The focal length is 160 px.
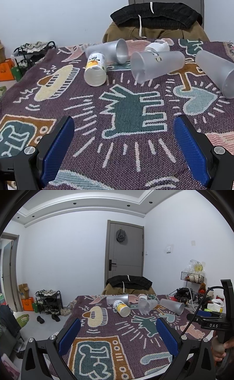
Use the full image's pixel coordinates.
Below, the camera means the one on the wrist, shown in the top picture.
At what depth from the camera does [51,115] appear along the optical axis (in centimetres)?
37.3

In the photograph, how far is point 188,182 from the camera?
0.663 feet

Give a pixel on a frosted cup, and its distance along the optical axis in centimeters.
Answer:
[222,74], 31.1 centimeters

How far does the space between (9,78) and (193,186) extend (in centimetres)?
283.5

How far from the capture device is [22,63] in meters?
1.954

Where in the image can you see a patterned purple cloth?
(74,112)

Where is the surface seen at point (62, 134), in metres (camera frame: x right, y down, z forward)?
(-0.034, 0.025, 0.095)

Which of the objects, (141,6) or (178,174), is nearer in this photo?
(178,174)

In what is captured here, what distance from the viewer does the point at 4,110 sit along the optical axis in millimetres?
397

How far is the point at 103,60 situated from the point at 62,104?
0.178 metres

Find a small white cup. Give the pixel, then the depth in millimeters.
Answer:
(157, 46), 485 millimeters

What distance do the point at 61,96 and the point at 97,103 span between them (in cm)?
11.7

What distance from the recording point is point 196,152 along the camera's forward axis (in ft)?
0.252

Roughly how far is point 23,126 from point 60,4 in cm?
180.0

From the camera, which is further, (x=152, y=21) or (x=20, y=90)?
(x=152, y=21)

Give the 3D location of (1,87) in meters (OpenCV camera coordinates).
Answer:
(-1.861, -0.050, 2.133)

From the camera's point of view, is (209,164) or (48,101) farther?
(48,101)

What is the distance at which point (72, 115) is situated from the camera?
0.366 m

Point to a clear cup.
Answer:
[157, 66]

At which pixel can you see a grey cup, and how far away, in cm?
(110, 51), 51.3 cm

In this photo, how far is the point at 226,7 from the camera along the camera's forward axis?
3.251 ft

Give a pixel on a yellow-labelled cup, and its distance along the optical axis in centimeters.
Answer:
(95, 68), 42.5 centimeters

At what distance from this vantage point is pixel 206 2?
1376 mm
